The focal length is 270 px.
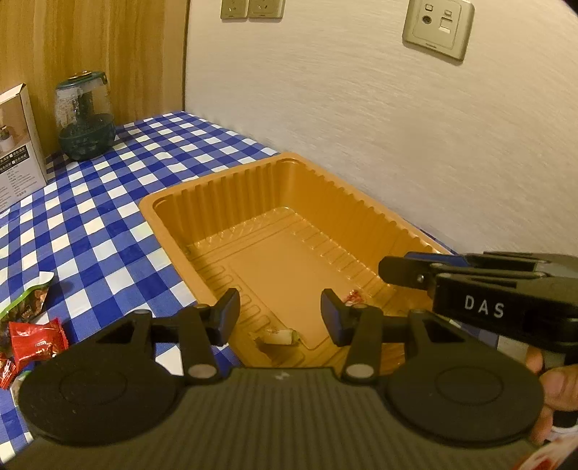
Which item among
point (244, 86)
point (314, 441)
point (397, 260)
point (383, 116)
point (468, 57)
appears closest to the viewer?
point (314, 441)

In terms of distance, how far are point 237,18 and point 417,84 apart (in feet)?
1.209

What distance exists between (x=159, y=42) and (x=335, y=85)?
444mm

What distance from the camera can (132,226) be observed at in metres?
0.301

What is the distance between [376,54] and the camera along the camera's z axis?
0.293 meters

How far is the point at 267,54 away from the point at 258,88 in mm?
72

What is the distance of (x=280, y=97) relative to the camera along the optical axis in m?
0.436

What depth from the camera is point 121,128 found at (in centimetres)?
52.2

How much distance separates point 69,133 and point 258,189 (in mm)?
380

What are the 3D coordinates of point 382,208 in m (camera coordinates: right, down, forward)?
(0.109, -0.021, 0.274)

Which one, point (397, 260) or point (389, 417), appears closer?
point (389, 417)

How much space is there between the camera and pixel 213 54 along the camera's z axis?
48.9 centimetres

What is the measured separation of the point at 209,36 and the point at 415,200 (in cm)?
53.5

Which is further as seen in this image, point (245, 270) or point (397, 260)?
point (245, 270)

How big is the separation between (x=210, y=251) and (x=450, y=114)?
1.104 ft

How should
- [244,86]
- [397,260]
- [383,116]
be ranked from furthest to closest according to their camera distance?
1. [244,86]
2. [383,116]
3. [397,260]

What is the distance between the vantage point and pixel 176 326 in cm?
8.6

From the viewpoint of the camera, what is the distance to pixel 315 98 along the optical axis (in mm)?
392

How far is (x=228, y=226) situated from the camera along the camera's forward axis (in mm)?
316

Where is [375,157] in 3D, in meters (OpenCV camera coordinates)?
(0.140, -0.103, 0.370)

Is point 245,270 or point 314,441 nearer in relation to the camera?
point 314,441

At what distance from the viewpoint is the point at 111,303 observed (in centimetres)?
21.9

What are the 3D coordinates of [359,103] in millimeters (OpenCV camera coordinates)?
(115, -179, 348)
